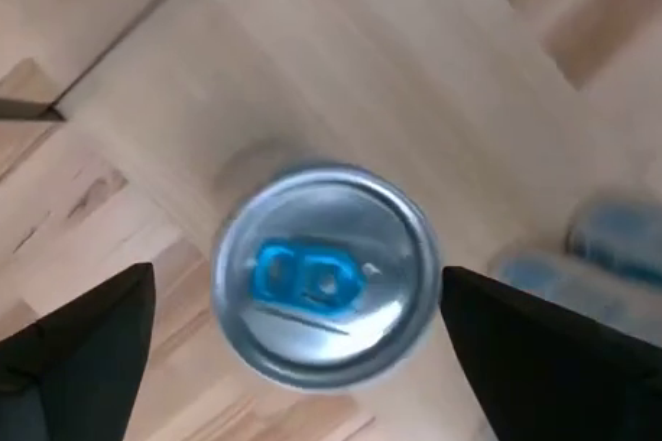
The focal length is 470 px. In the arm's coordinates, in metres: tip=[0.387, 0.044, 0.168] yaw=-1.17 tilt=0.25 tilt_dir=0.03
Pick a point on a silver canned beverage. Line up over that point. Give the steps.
Silver canned beverage: at (629, 305)
Spot straight below the gripper: (255, 197)
Error right in the image ≈ 0.137 m
Error up in the image ≈ -0.030 m
Image right, in the arm's axes = (cos(yaw), sin(yaw)) = (cos(-1.17), sin(-1.17)) = (0.390, -0.921)
Image up, in the arm's axes = (-sin(yaw), cos(yaw)) = (0.921, 0.390)
Move = error right × image right + error up × image up = 0.137 × (0.390, -0.921) + (-0.030) × (0.921, 0.390) = (0.026, -0.138) m
Target = tip + move = (0.387, 0.044) + (0.026, -0.138) = (0.413, -0.094) m
Length of the move = √(0.026² + (-0.138)²) = 0.140 m
Lined up before moving (within 0.02 m)? 0.140 ≥ 0.02, so no
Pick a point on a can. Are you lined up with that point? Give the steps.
Can: at (646, 239)
Spot straight below the gripper: (255, 197)
Error right in the image ≈ 0.170 m
Error up in the image ≈ -0.010 m
Image right, in the arm's axes = (cos(yaw), sin(yaw)) = (cos(-1.17), sin(-1.17)) = (0.390, -0.921)
Image up, in the arm's axes = (-sin(yaw), cos(yaw)) = (0.921, 0.390)
Move = error right × image right + error up × image up = 0.170 × (0.390, -0.921) + (-0.010) × (0.921, 0.390) = (0.057, -0.160) m
Target = tip + move = (0.387, 0.044) + (0.057, -0.160) = (0.444, -0.116) m
Length of the move = √(0.057² + (-0.160)²) = 0.170 m
Lined up (within 0.02 m)? 0.170 ≥ 0.02, so no
